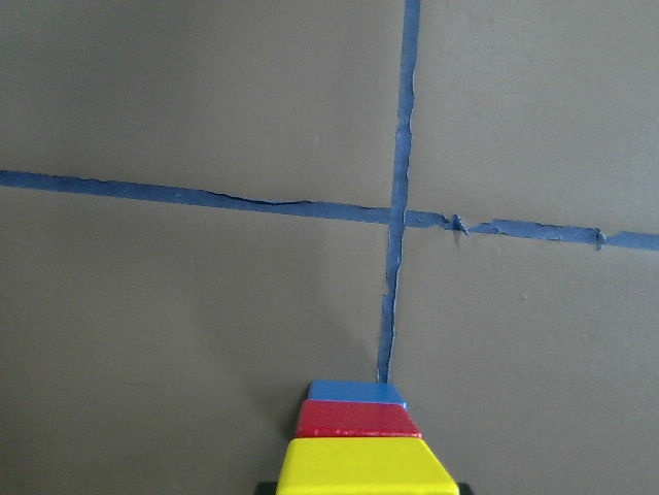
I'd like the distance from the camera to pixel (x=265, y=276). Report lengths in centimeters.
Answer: 28.7 cm.
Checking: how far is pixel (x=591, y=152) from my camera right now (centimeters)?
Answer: Roughly 29.8 cm from the viewpoint.
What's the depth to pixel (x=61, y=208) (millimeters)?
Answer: 287 mm.
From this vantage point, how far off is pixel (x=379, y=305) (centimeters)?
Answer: It's roughly 28.7 cm from the lens.
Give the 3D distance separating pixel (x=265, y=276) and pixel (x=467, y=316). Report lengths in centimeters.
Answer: Approximately 12.4 cm.
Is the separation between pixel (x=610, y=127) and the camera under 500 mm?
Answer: Yes.
